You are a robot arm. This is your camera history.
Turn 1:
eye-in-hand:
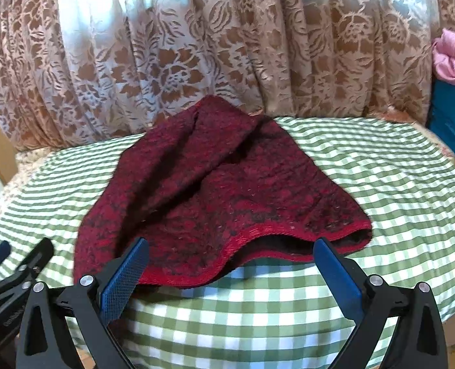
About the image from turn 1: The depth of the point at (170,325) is seventeen centimetres.
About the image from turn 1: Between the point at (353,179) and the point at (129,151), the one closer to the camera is the point at (353,179).
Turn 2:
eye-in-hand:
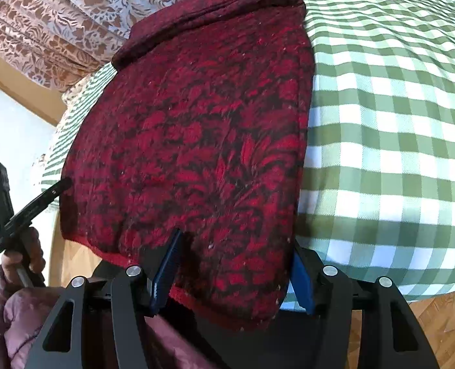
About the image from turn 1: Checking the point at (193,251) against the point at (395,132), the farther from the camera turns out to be the point at (395,132).
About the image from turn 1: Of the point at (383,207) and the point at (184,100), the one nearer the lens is the point at (383,207).
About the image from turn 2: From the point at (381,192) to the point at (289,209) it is six centimetres.
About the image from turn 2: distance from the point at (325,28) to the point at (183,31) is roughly twenty-three centimetres
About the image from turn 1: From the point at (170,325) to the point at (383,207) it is thirty-three centimetres.
